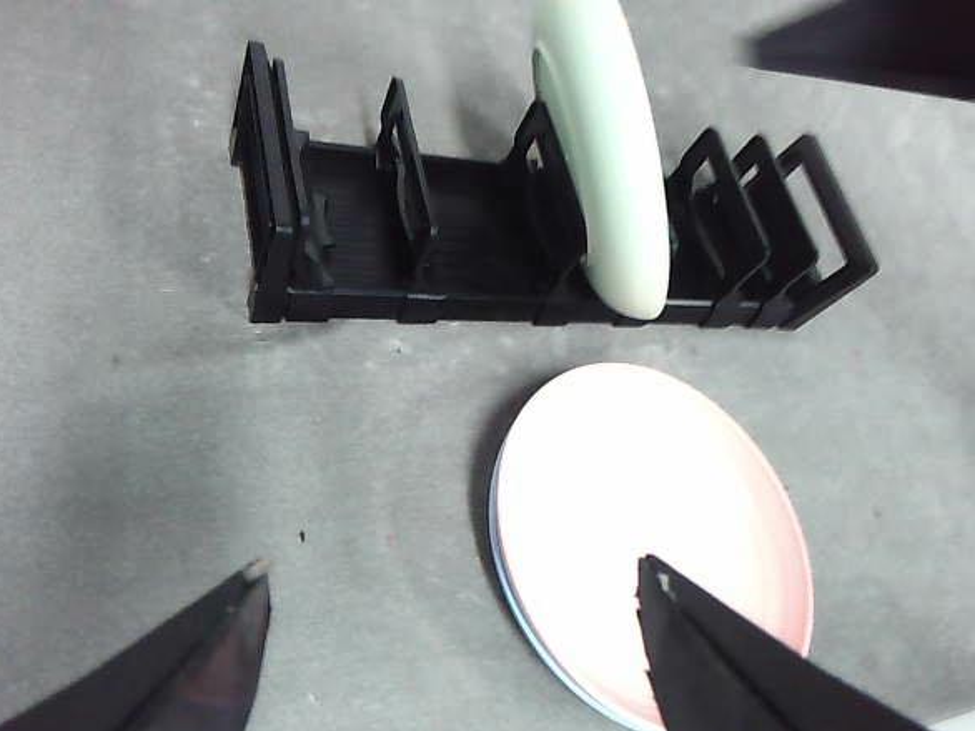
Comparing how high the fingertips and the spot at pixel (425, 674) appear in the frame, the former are higher.
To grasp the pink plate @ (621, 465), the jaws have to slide right.
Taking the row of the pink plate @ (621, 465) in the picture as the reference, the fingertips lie below it.
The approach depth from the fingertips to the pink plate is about 30.3 centimeters.
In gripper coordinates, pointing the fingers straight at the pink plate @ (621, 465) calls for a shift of 9.8 centimeters to the right and 12.3 centimeters down.
